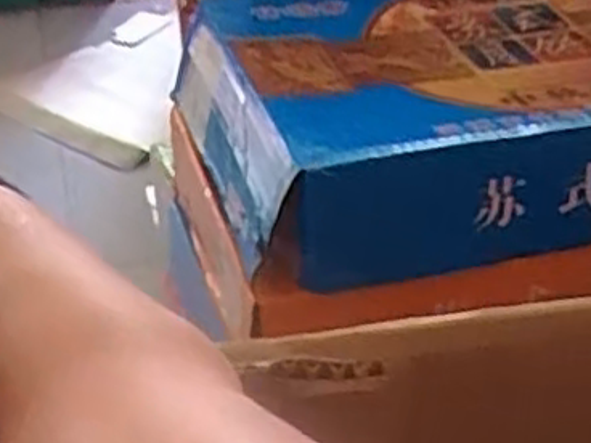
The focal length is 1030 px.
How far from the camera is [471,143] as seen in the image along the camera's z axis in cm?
68.9

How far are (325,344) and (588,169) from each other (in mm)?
435

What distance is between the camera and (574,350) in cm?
32.3

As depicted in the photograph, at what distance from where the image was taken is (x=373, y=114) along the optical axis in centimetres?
73.6

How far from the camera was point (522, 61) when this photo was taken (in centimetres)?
87.7

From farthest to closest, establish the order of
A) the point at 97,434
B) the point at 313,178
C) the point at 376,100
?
the point at 376,100, the point at 313,178, the point at 97,434

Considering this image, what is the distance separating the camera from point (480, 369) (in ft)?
1.073

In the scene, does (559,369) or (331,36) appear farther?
(331,36)

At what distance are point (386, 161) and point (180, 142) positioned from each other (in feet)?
0.925

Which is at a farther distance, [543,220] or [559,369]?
[543,220]

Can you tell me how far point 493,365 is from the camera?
32.6cm

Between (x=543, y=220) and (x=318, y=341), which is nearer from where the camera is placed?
(x=318, y=341)

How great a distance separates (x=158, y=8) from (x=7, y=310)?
196.0 cm

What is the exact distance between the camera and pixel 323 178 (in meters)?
0.673

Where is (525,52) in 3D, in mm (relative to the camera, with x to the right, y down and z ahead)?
(196, -144, 872)

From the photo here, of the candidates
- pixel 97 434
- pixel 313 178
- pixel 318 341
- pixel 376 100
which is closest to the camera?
pixel 97 434

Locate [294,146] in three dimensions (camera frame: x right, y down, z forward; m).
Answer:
(0.000, -0.048, 0.670)

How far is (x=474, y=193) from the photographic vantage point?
68.5cm

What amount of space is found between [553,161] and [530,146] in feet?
0.066

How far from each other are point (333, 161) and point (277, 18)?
0.272 m

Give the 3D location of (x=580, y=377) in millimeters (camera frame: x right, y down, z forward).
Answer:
(93, 51, 330)

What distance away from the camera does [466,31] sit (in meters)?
0.915

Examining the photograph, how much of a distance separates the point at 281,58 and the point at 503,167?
204 mm
